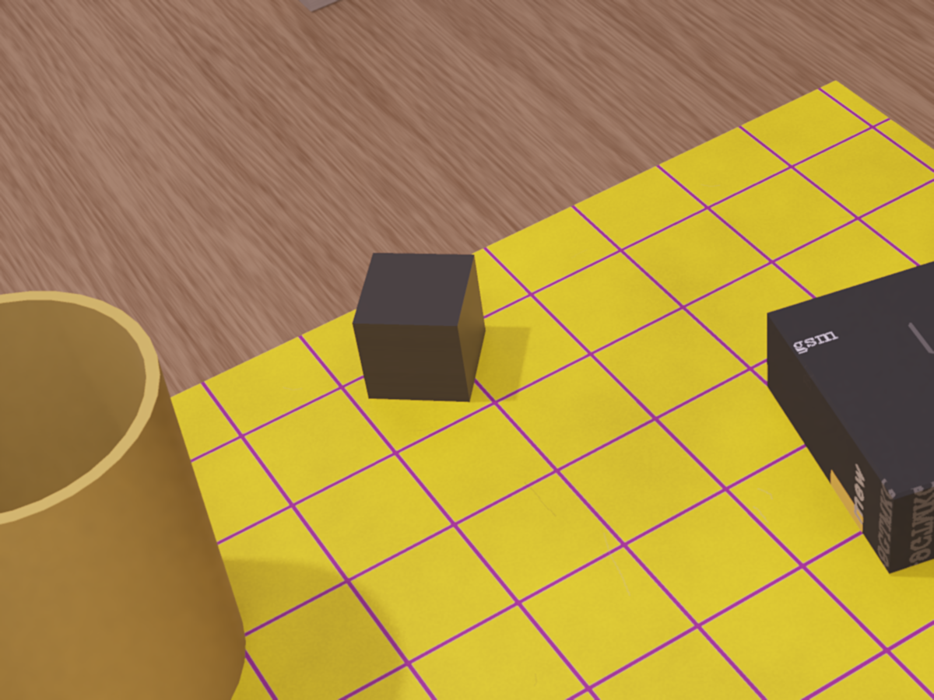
How much farther pixel column 556, row 36 is than the cube at column 419, row 327 from the camera: 138 centimeters.
How much farther pixel column 591, row 124 is than pixel column 725, row 565 from the camera: 130 centimeters.
How much farther pixel column 69, row 474 is than pixel column 0, row 573 from the camera: 8 centimeters.
As the crow flies, pixel column 69, row 474 to the cube at column 419, row 327 is 10 centimeters.
